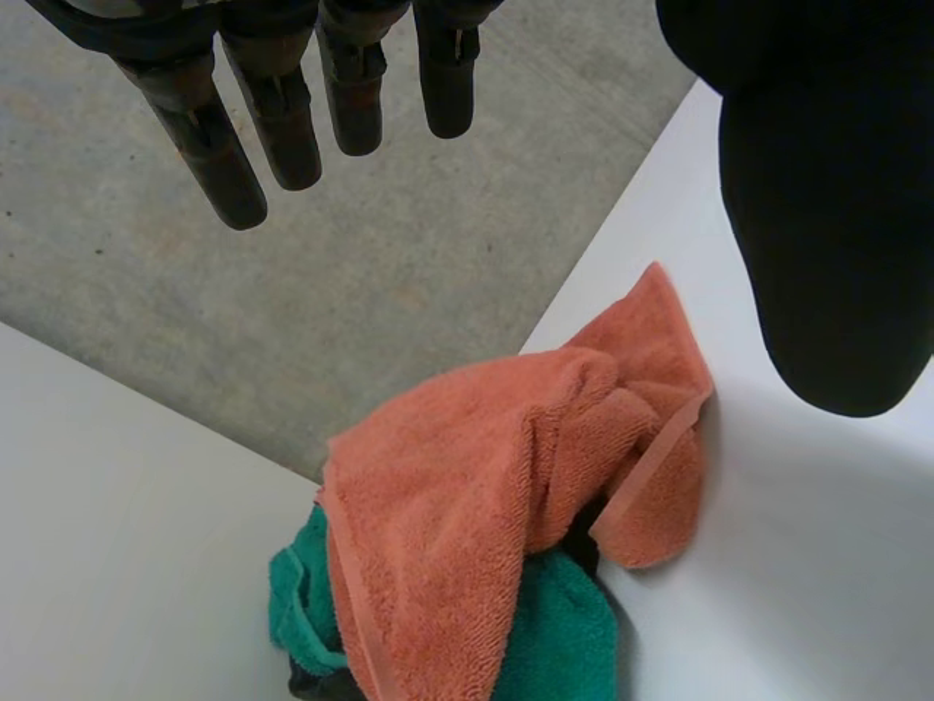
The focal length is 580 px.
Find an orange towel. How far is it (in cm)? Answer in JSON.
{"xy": [482, 504], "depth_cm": 28.3}
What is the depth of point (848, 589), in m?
0.21
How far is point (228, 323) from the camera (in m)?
0.66
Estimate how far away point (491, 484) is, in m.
0.29
